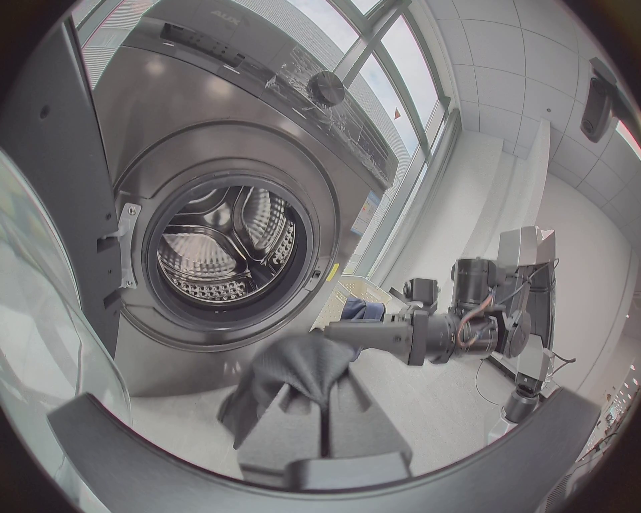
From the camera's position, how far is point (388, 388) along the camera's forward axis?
2.383 feet

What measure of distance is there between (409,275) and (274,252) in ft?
6.797

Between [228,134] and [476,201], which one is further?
[476,201]

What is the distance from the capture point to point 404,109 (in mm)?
1280

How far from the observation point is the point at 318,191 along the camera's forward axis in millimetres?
319

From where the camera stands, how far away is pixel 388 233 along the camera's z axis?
6.603 ft

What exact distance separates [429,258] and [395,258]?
18.18 inches

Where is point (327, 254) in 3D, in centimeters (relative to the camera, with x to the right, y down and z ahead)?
(1.9, -0.4, 42.5)

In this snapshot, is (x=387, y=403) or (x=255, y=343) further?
(x=387, y=403)

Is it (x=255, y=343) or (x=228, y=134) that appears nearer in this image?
(x=228, y=134)

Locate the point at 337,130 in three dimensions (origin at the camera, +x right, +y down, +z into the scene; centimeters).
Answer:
(3.0, -21.7, 25.7)

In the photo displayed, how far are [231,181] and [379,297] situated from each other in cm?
101.6

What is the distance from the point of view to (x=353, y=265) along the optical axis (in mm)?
2181

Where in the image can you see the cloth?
(293,368)

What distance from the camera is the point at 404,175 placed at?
1.851 metres

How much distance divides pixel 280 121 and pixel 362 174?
0.208 metres

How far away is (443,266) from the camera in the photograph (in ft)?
6.322

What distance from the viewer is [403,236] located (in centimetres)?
202.1
